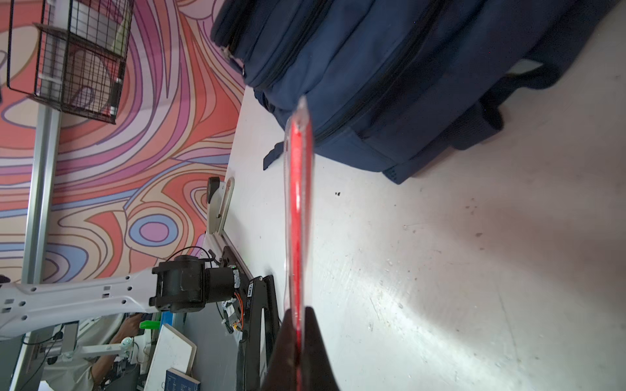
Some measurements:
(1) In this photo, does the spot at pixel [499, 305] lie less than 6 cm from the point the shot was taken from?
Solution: no
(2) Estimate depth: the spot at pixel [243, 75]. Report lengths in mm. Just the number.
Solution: 206
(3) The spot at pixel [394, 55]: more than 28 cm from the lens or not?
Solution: no
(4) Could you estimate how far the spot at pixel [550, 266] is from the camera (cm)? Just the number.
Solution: 13.3
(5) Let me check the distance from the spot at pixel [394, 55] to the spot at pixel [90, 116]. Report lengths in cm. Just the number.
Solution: 60.6
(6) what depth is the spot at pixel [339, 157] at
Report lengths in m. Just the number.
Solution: 0.203
